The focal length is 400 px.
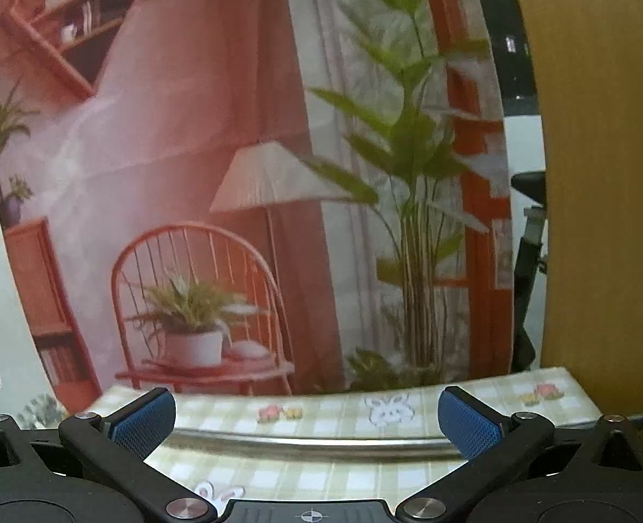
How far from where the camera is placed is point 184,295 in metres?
0.864

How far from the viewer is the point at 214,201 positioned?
806 millimetres

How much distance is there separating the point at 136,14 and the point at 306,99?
0.447 metres

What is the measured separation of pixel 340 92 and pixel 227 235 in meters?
0.368

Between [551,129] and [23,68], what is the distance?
1.191 metres

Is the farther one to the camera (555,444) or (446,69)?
(446,69)

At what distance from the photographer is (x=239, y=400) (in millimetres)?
709

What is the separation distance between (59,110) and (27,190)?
223mm

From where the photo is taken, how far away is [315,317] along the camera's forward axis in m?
0.862

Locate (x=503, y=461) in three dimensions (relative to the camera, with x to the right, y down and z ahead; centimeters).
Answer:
(3.6, 3.8, 6.6)

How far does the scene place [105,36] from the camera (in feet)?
2.379

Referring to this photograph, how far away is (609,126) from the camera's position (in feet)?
1.509

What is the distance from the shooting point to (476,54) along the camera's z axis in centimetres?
69.6

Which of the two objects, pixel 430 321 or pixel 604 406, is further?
pixel 430 321

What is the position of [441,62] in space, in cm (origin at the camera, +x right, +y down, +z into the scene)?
(23.5, -39.5, 70.8)

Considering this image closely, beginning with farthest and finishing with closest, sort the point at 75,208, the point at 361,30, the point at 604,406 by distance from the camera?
the point at 75,208, the point at 361,30, the point at 604,406

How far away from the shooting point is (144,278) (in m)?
0.859

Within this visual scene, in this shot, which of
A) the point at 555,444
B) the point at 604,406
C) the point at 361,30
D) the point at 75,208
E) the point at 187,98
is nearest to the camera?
the point at 555,444

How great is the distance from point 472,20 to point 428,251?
497mm

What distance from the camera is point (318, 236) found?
2.671ft

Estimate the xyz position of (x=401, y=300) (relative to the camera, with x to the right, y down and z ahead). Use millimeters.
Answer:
(167, 79, 834)

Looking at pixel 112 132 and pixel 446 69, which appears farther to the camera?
pixel 112 132

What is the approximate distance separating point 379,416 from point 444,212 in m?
0.415
